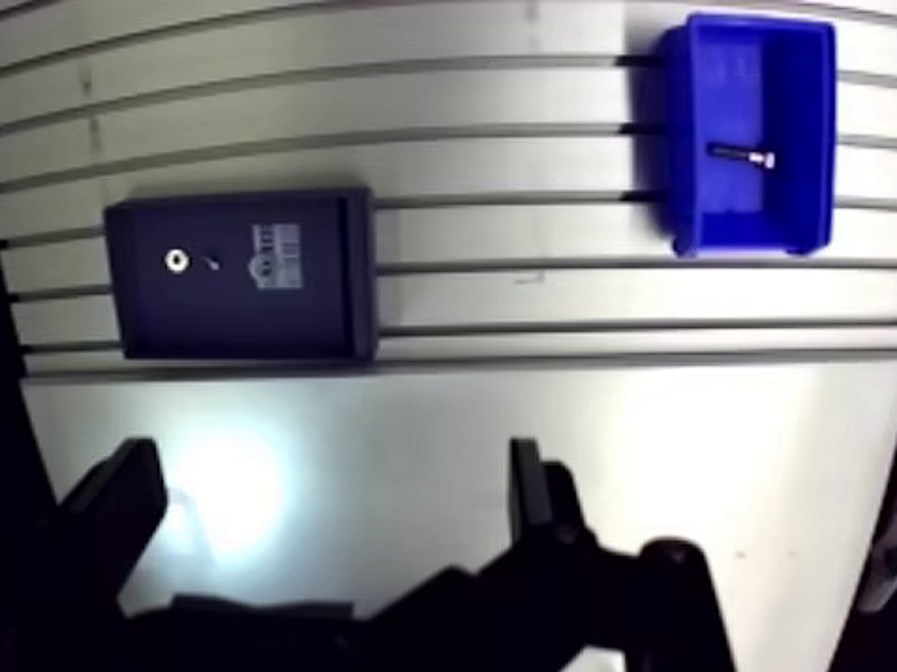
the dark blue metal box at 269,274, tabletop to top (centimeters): 2.7
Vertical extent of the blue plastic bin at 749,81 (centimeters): 7.5
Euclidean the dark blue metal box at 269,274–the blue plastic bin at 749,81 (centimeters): 38.8
